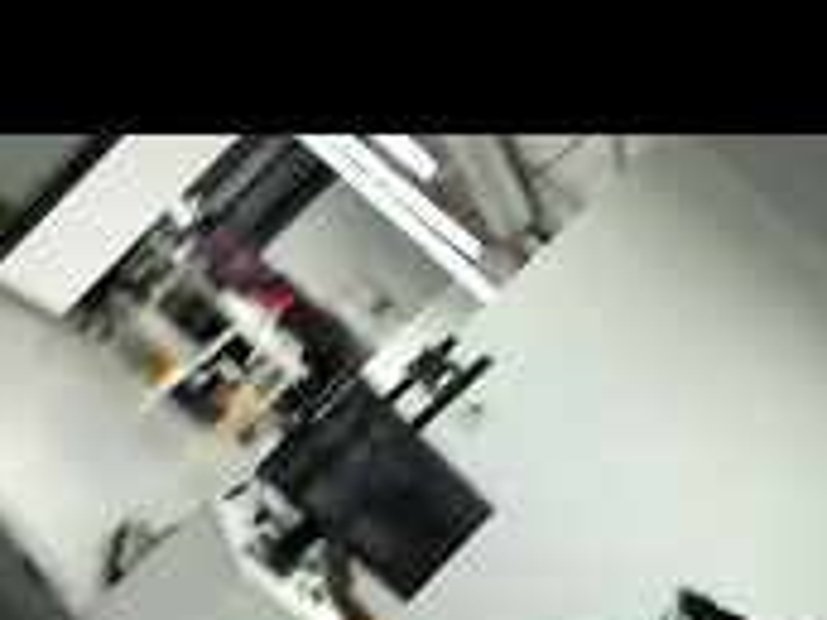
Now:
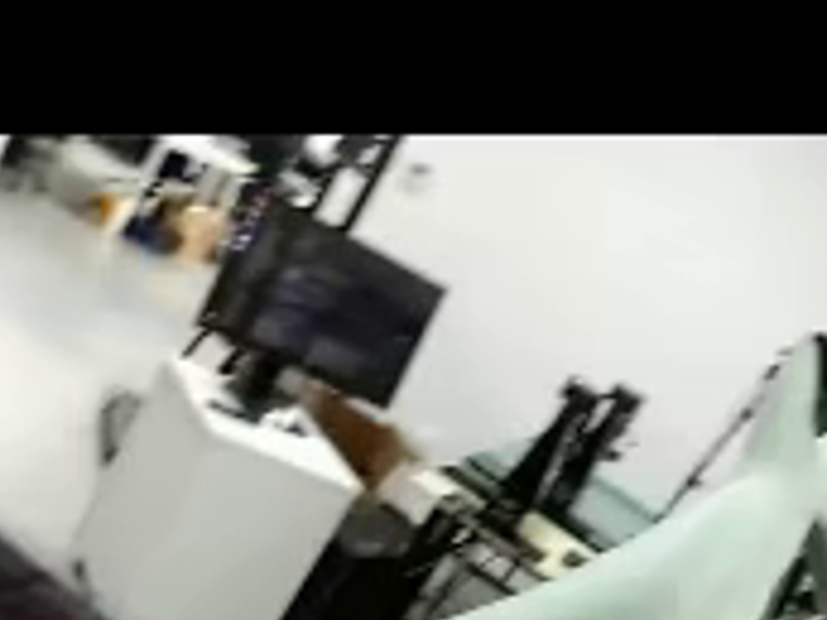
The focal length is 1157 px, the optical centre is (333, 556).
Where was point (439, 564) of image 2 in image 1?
out of view
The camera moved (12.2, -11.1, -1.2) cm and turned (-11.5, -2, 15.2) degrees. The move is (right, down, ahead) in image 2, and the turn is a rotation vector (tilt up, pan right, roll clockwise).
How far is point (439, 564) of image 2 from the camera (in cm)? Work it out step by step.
In image 1: out of view, so can't triangulate
Depth by eye ≈ 347.5 cm
